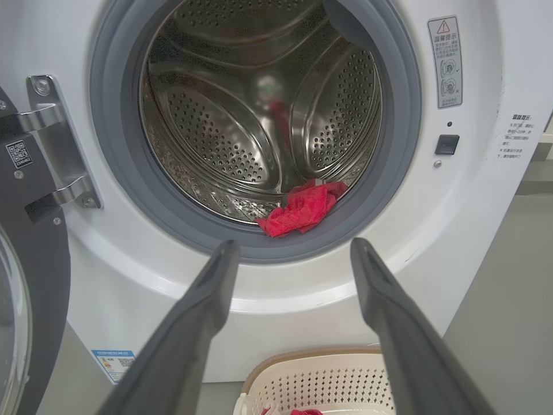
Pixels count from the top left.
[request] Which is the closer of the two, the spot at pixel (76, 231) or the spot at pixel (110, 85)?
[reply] Going with the spot at pixel (110, 85).
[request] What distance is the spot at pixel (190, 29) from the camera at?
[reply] It's about 563 millimeters away.
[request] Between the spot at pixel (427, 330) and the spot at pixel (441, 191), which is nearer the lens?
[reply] I'd say the spot at pixel (427, 330).
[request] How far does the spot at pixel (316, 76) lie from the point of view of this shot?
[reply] About 586 millimeters from the camera.
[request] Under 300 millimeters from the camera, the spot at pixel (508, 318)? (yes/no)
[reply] No
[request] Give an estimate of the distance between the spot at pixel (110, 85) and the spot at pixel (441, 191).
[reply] They're about 375 millimeters apart.
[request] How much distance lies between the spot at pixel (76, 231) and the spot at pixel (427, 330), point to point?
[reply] Roughly 393 millimeters.
